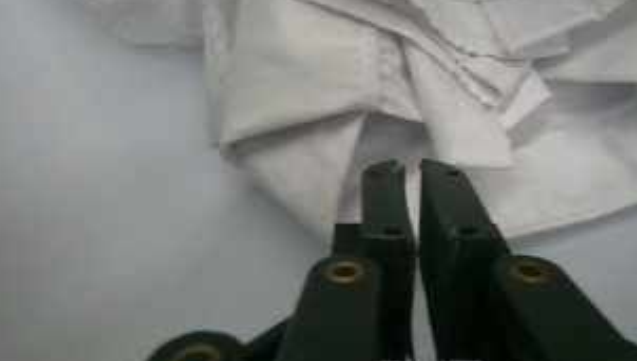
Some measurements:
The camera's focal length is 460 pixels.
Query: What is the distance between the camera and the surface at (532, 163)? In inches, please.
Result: 5.8 inches
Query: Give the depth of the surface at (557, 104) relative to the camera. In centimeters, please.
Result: 15.5 centimeters
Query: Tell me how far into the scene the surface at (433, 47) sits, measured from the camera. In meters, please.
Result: 0.130 meters
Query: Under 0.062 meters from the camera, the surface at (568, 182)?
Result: no
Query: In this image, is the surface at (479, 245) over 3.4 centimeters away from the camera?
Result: yes
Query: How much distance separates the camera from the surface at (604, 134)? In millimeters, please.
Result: 149 millimeters
